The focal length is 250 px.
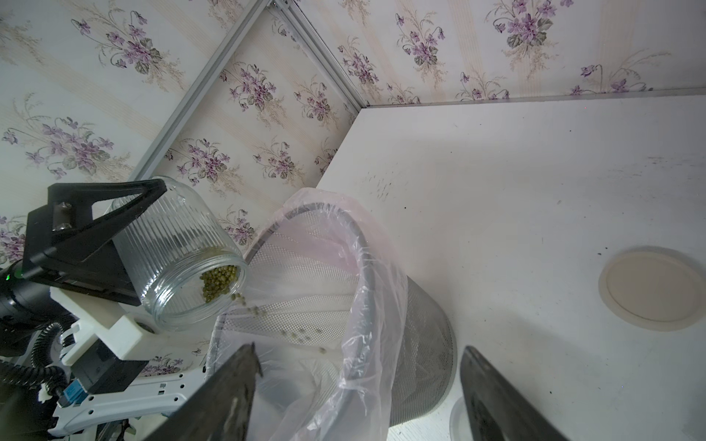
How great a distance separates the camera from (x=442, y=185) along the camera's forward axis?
1.713ft

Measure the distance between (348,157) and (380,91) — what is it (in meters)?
0.214

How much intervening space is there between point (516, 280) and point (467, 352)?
0.339m

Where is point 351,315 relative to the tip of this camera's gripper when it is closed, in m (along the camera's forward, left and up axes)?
(0.095, 0.004, -0.018)

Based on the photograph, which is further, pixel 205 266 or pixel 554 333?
pixel 554 333

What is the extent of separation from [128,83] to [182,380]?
1.861ft

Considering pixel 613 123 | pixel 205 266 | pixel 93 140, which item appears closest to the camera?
pixel 205 266

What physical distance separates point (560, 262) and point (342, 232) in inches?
12.52

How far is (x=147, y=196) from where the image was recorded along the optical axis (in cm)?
21.8

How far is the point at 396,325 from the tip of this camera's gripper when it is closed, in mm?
119

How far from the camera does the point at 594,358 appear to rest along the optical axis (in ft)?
0.954

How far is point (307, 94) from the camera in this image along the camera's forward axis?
772 mm

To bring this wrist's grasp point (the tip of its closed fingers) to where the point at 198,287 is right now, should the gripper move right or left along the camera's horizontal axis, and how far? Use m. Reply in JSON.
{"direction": "left", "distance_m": 0.144}

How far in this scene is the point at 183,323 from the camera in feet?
0.700

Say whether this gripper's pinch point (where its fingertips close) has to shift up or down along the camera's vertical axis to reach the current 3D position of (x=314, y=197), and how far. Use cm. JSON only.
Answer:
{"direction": "up", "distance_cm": 7.5}

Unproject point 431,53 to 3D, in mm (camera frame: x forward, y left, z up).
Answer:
(567, -175, 355)

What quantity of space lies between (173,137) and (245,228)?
29.4cm

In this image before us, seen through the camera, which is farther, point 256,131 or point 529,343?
point 256,131

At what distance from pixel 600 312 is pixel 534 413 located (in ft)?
1.166

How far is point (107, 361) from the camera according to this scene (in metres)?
0.190

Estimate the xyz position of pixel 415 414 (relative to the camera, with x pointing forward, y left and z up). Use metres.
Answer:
(0.314, -0.076, -0.232)

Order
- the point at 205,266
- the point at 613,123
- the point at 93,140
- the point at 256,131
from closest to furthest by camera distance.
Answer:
the point at 205,266, the point at 613,123, the point at 93,140, the point at 256,131

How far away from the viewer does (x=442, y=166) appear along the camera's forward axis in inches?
21.40

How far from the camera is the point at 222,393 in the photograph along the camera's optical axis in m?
0.074

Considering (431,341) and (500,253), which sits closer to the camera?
(431,341)

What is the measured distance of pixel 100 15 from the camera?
47.6cm

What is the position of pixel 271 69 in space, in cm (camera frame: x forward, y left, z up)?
(68.6, 23.2, 38.8)
